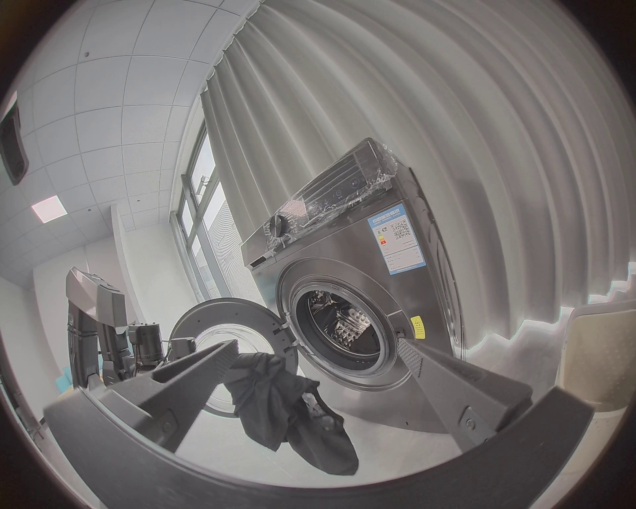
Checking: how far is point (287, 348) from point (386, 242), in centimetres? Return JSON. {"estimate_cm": 49.1}
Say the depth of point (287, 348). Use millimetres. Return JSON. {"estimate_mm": 549}
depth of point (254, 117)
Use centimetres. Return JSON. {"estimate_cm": 90.5}
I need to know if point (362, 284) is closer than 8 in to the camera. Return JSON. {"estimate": false}
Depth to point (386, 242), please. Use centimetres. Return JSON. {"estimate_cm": 28.4}
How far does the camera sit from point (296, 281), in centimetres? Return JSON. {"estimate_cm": 49.2}
